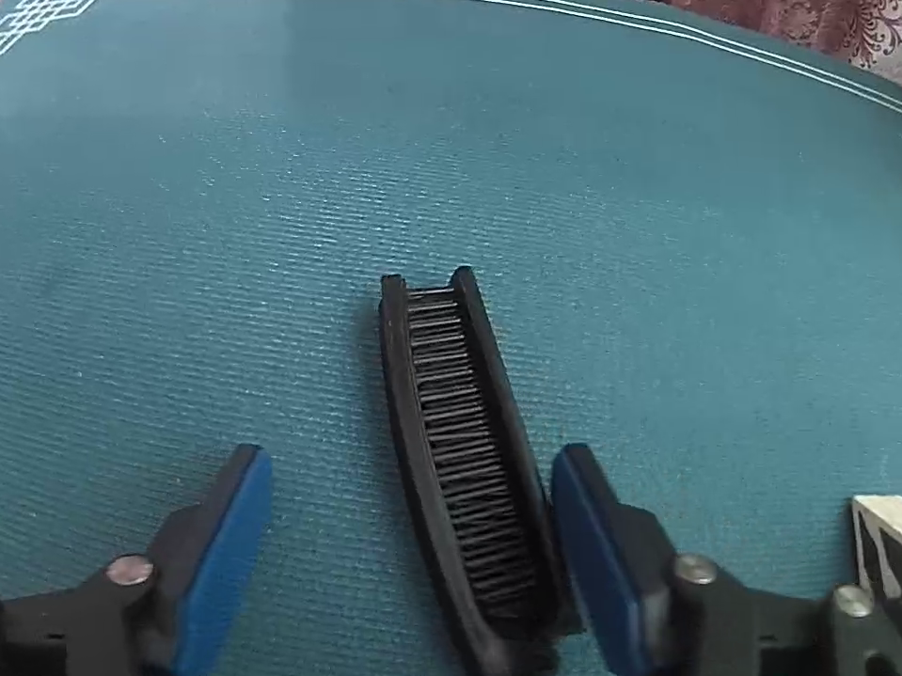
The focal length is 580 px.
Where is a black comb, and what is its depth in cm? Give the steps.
Position in the image: (476, 498)
Opposite edges: (406, 496), (533, 460)
Size in pixels = √((533 − 406)² + (496 − 460)²) = 132 px
True size ≈ 2.9 cm
Distance from the camera = focal length × true size ÷ size in pixels = 580 × 2.9 ÷ 132 = 12.7 cm
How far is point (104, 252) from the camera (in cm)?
16.7
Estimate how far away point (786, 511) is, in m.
0.128
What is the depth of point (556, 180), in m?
0.201
